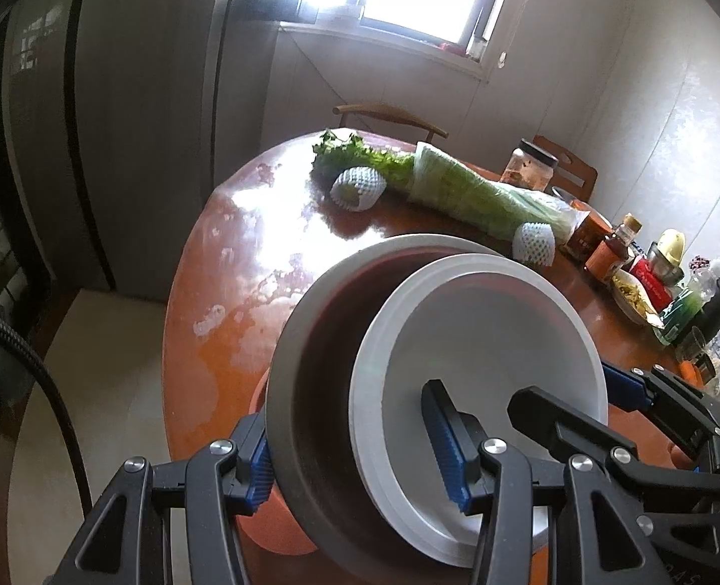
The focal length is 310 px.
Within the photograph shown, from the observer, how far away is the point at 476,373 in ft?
0.410

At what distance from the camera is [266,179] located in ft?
1.263

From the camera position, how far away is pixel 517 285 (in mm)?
109

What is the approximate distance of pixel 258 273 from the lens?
0.264 metres

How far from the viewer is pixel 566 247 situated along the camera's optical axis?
0.477 metres

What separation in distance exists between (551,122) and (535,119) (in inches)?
3.84

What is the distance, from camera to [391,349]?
8.4cm

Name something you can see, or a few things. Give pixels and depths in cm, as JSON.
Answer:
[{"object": "steel bowl", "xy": [309, 358], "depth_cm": 9.8}, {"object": "round brown table", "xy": [244, 268], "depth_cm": 26.3}]

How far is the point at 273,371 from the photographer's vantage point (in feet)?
0.304

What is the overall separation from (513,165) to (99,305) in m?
1.493

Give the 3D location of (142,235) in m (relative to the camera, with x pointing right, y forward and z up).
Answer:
(-0.710, 0.810, 0.196)

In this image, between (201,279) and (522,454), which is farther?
(201,279)

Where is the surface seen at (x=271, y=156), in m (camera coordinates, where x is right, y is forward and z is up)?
(-0.140, 0.442, 0.217)

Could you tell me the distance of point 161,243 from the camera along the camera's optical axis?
0.841m

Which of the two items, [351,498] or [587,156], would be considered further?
[587,156]

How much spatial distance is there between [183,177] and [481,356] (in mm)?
850

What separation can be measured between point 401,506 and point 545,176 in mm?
664

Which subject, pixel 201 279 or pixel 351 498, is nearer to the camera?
pixel 351 498
